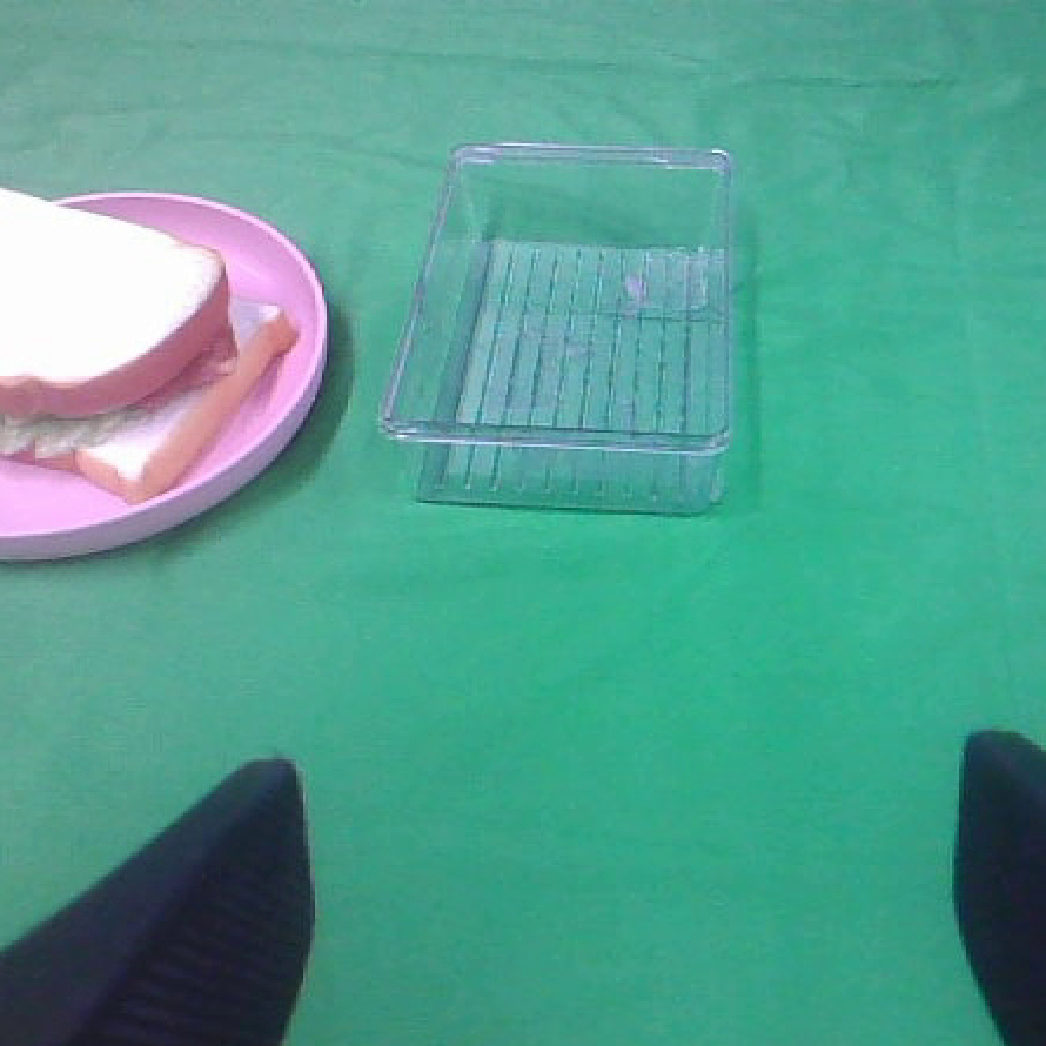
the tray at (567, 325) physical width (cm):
14.8
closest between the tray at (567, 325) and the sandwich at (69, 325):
sandwich
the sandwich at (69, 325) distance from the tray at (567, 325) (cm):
20.6
